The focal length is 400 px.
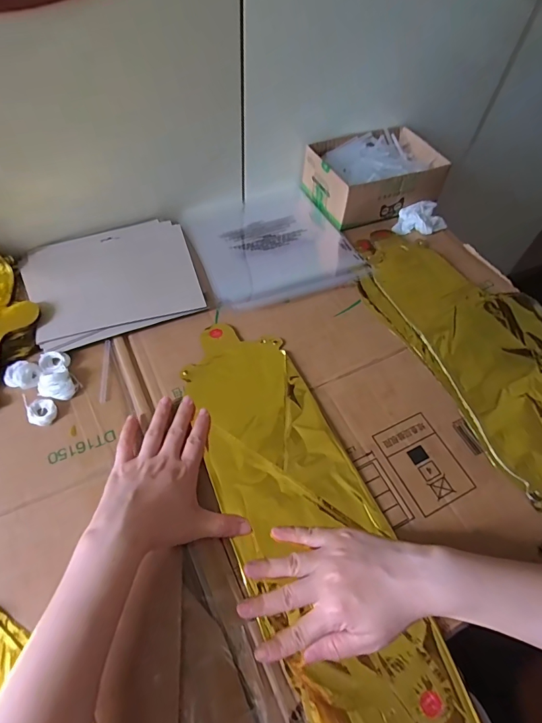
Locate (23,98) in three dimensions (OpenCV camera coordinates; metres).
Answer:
(-0.369, -0.393, 0.593)

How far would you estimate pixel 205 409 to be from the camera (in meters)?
0.414

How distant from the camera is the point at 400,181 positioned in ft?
1.855

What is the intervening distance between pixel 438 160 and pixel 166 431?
55.9 cm

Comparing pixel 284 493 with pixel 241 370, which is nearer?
pixel 284 493

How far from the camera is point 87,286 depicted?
1.627ft

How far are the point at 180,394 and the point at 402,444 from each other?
0.795ft

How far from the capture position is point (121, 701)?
29.1 centimetres

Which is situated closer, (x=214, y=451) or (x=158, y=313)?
(x=214, y=451)

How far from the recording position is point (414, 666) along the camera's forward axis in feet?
1.035

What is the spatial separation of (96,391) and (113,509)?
15.5 cm

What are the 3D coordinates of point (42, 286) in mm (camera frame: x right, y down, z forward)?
(-284, -92, 493)

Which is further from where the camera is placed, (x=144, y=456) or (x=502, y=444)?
(x=502, y=444)

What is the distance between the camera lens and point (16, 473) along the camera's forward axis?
37.5cm

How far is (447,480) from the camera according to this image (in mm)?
399

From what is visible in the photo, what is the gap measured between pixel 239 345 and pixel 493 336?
1.040ft

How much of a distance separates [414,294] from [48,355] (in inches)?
17.73

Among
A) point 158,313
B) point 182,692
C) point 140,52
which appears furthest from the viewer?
point 140,52

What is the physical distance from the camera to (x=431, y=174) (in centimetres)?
60.1

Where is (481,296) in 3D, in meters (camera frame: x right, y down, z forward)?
(0.280, -0.087, 0.529)

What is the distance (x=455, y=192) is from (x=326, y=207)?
1.059m

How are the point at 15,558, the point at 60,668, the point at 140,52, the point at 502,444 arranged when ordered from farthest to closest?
the point at 140,52 > the point at 502,444 > the point at 15,558 > the point at 60,668

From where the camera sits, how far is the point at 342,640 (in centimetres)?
30.3
